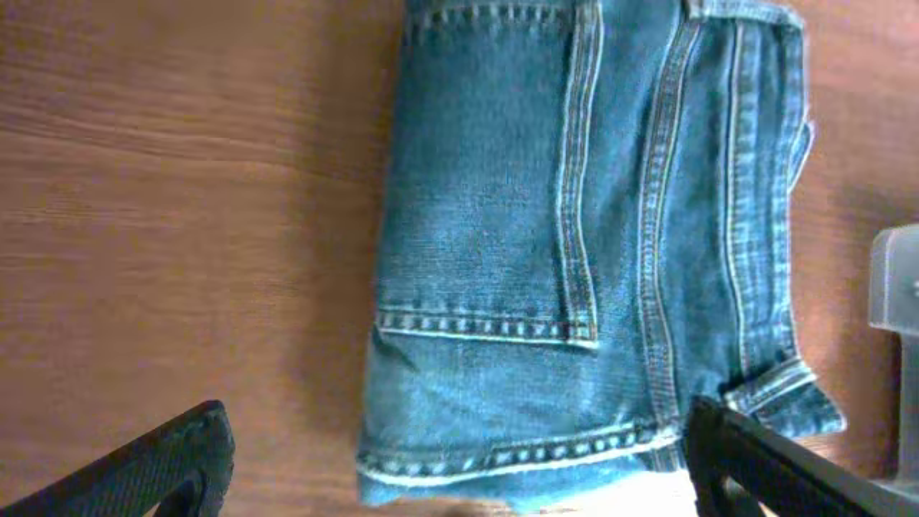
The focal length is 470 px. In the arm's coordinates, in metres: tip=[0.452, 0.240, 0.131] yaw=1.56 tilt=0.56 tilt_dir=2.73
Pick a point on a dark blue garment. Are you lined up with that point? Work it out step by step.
Dark blue garment: pixel (605, 131)
Where the gripper would land: (402, 357)
Gap right in the image ~ 0.086 m
Gap up in the image ~ 0.096 m
Image right, in the arm's axes = (cos(yaw), sin(yaw)) = (cos(1.56), sin(1.56)) = (0.011, 1.000)
Image up, in the arm's axes = (-sin(yaw), cos(yaw)) = (-1.000, 0.011)
Move = gap right * image right + gap up * image up = 0.086 * (0.011, 1.000) + 0.096 * (-1.000, 0.011) = (-0.095, 0.087) m
Target = tip + move = (0.452, 0.240) + (-0.095, 0.087) = (0.357, 0.327) m
Distance to move = sqrt((-0.095)**2 + 0.087**2) = 0.129 m
Lined up (within 0.02 m)? 0.129 >= 0.02, so no
